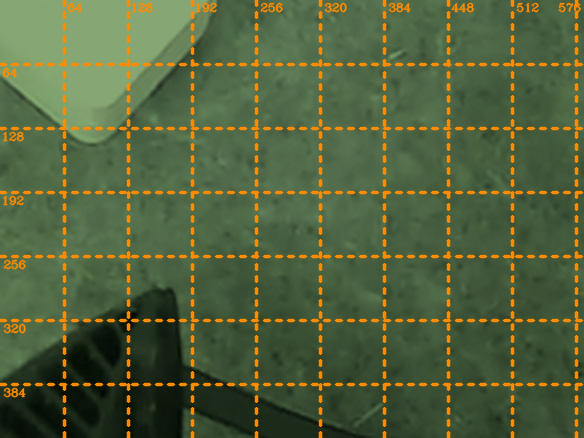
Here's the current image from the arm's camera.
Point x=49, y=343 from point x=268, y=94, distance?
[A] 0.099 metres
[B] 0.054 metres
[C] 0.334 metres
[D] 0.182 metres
B

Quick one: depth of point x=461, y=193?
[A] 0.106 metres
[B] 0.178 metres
B

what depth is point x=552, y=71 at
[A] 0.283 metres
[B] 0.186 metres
B

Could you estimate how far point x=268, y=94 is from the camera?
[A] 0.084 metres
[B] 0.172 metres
B

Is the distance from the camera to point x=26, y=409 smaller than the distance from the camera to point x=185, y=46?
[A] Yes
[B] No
A

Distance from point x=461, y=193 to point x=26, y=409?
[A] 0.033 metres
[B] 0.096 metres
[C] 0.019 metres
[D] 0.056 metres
B

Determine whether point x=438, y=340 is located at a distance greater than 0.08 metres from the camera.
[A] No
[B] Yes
B

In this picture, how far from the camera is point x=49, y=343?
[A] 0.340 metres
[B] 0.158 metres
B

